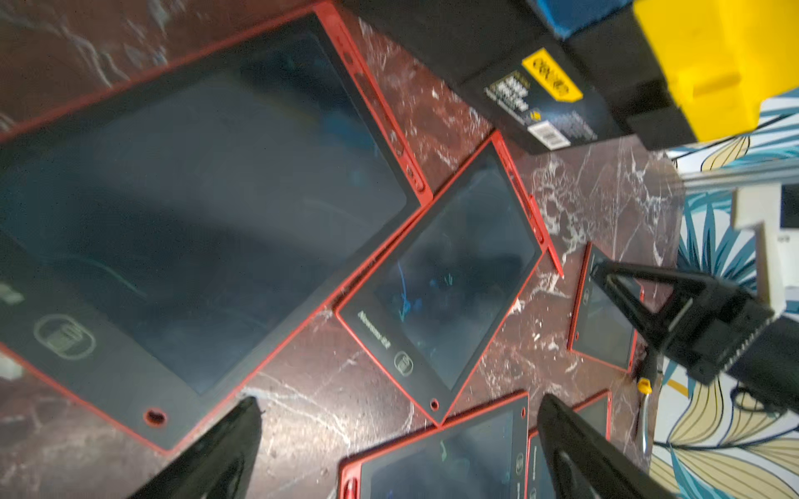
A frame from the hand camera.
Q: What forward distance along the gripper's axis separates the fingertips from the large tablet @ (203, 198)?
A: Approx. 8.0 cm.
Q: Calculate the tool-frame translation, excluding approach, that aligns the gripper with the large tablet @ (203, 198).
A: Shift 10.2 cm to the left and 4.4 cm up.
